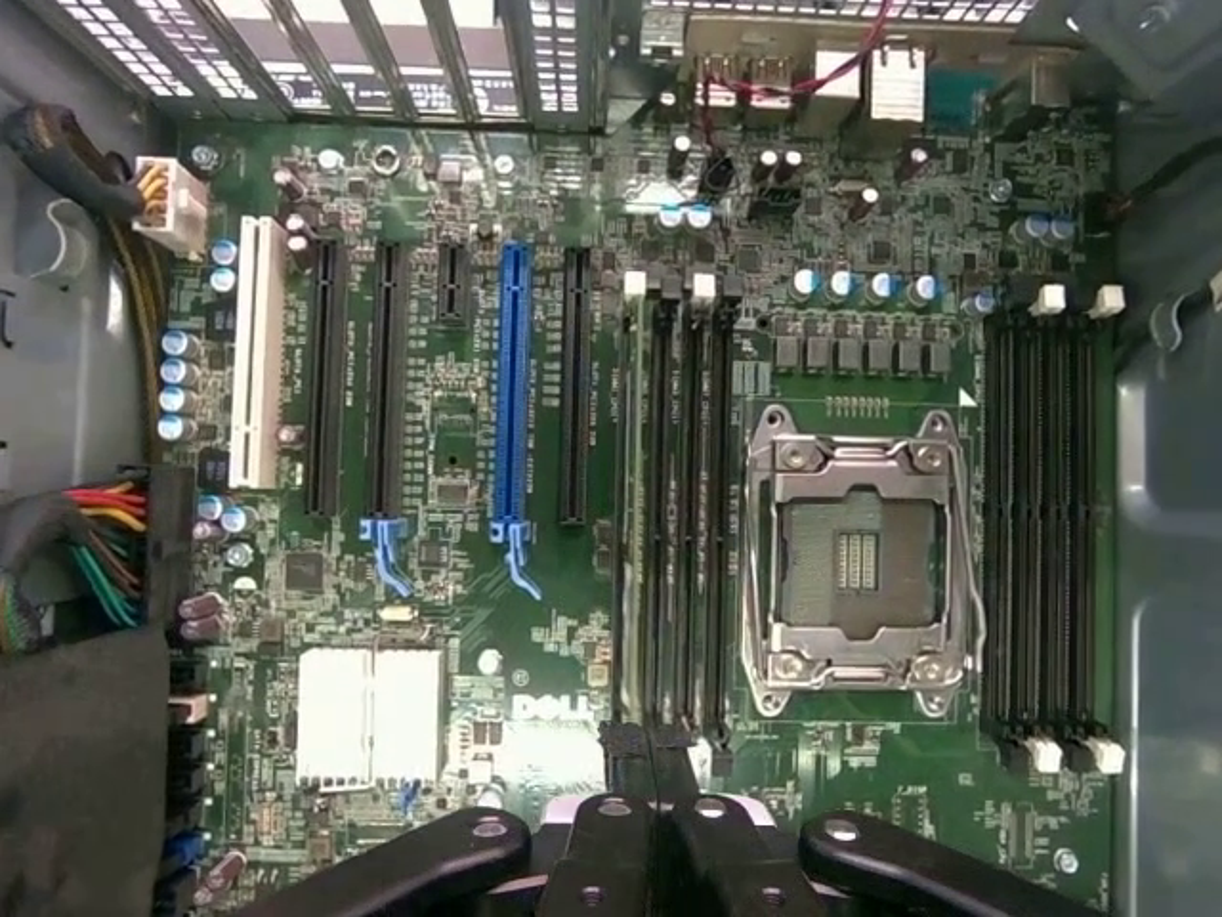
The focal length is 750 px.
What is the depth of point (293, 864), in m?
0.242
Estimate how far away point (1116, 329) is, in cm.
25.9
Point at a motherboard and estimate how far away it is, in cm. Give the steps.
Location: (690, 428)
Edges: (200, 516), (1110, 510)
Size in pixels = √((1110 - 200)² + (516 - 510)²) = 910 px
Real size ≈ 30.4 cm
Distance = focal length · real size / size in pixels = 750 · 30.4 / 910 = 25.1 cm
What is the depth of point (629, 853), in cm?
8.8
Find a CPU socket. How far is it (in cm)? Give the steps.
Location: (860, 577)
Edges: (862, 438), (862, 688)
Size in pixels = 688 - 438 = 250 px
Real size ≈ 8.3 cm
Distance = focal length · real size / size in pixels = 750 · 8.3 / 250 = 24.9 cm
